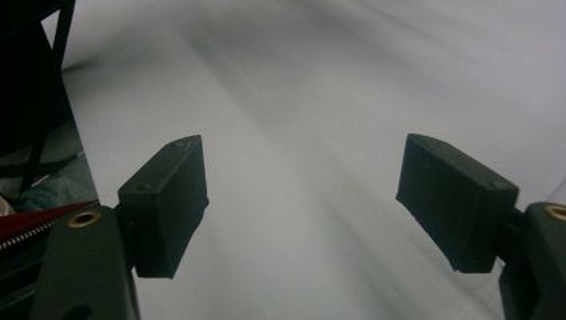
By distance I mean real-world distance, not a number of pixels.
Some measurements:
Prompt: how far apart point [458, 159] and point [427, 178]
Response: Approx. 0.011 m.

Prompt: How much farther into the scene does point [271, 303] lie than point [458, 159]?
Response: Approx. 0.067 m.

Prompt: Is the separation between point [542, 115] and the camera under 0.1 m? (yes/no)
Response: No.

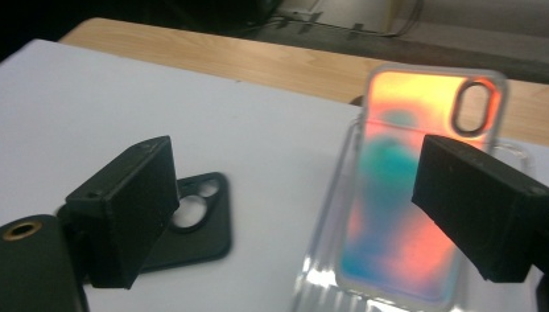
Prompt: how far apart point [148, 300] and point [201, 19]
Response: Approx. 1.249 m.

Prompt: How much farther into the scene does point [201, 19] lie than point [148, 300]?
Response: Approx. 1.014 m.

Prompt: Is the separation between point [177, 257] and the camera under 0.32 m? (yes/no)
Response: Yes.

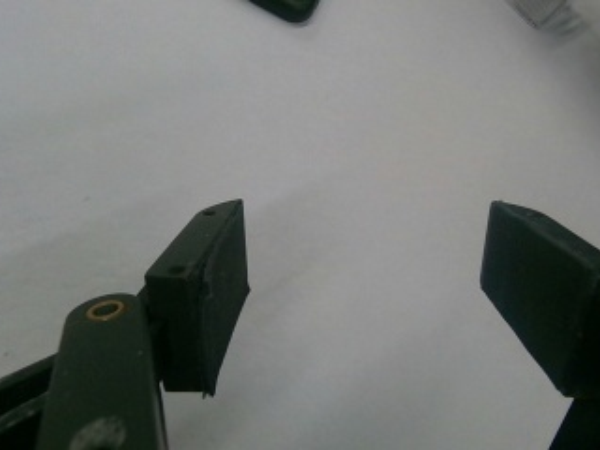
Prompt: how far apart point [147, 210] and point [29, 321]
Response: Approx. 0.050 m.

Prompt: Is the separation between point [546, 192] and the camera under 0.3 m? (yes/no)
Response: Yes.

